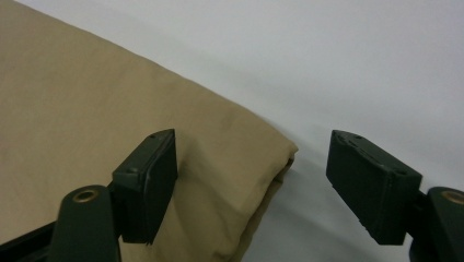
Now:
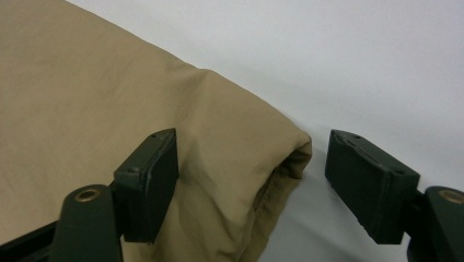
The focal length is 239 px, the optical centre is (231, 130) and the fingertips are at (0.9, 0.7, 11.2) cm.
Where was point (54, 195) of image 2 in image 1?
[53, 201]
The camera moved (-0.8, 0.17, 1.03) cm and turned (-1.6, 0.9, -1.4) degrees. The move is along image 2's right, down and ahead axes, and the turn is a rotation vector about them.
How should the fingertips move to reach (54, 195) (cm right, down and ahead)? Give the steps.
Same point in image 1: (53, 201)
Lens distortion: small
Without the rotation = (53, 201) rotated by (1.6, -0.9, 1.4) degrees = (47, 190)
Disparity in x = 47 - 54 = -7 px, too small to triangulate
Estimated depth ≈ 11.6 cm
Right of the camera = (x - centre x) · depth / focal length = (54 - 231) · 11.6 / 239 = -8.6 cm
Down from the camera = (y - centre y) · depth / focal length = (195 - 130) · 11.6 / 239 = 3.2 cm
Offset = (right, down, depth) - fingertips = (-8.6, 3.2, 11.6) - (0.9, 0.7, 11.2) = (-9.5, 2.5, 0.4) cm
Would closing now pinch that exact spot? no
